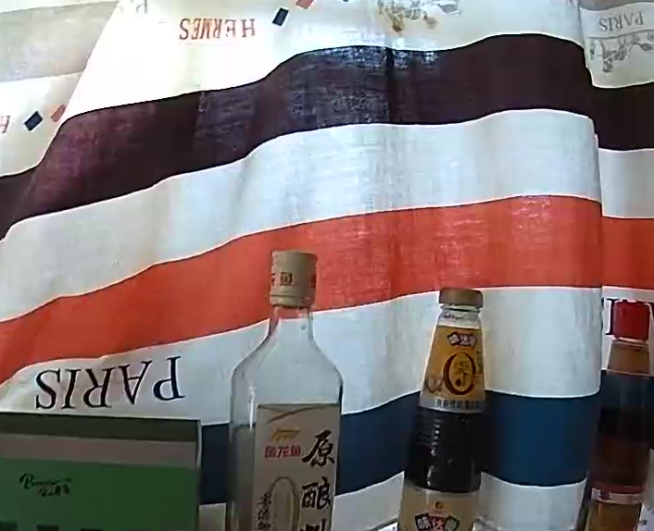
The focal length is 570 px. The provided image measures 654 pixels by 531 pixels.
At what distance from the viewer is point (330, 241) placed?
40.4 cm

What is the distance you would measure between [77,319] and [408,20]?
0.35m

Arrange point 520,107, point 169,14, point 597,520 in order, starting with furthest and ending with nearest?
point 597,520 → point 520,107 → point 169,14

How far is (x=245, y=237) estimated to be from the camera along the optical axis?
0.40 meters

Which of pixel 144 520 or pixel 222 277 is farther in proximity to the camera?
pixel 222 277

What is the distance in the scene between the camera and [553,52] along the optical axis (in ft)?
1.29

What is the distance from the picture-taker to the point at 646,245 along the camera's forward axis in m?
0.47

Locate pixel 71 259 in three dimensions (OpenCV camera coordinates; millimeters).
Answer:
(-168, -10, 353)

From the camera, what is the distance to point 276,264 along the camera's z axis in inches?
14.38

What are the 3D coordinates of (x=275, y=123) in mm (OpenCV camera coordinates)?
(-34, -104, 404)

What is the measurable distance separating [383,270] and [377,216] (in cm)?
4.0

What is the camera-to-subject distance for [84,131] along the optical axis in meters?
0.34

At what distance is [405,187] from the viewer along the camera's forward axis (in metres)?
0.42

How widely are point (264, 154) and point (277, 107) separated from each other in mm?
38

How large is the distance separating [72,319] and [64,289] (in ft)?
0.10

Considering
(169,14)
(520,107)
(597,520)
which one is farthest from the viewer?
(597,520)

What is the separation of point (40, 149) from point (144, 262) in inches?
4.92

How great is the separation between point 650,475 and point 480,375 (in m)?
0.22

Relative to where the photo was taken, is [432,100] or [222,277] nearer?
[222,277]

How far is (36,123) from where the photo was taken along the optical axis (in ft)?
1.33

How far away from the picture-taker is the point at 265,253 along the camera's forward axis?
0.40m

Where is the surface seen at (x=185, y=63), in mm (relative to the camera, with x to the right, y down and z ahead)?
(-94, -149, 383)

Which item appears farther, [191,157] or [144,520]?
[191,157]
